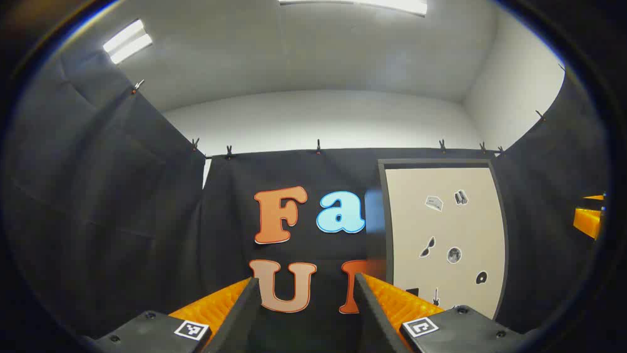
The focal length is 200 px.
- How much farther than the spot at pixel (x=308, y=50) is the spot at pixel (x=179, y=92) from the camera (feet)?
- 1.1 feet.
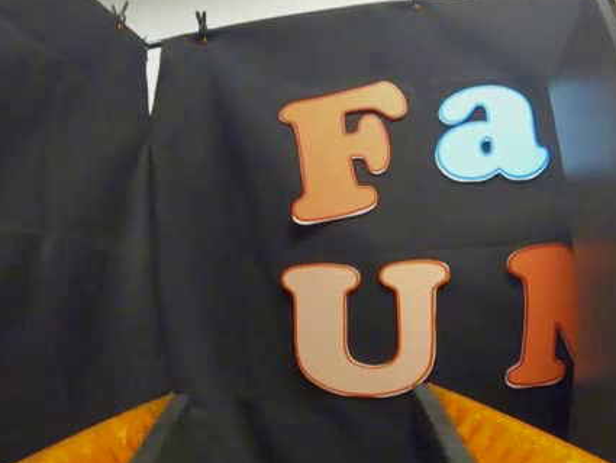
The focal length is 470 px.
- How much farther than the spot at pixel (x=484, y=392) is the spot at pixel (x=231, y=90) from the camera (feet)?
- 0.6 feet.
